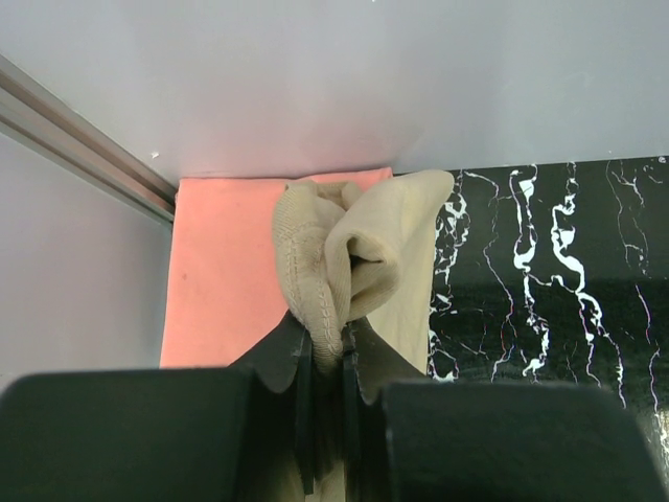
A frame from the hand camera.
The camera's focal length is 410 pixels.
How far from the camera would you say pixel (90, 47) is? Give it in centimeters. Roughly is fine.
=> 24
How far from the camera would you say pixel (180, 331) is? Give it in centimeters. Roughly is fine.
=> 38
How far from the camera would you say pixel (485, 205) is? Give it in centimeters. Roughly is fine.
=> 41
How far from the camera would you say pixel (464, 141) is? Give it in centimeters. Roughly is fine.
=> 37
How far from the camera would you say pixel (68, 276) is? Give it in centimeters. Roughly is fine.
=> 31
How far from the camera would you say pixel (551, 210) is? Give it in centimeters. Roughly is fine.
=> 40
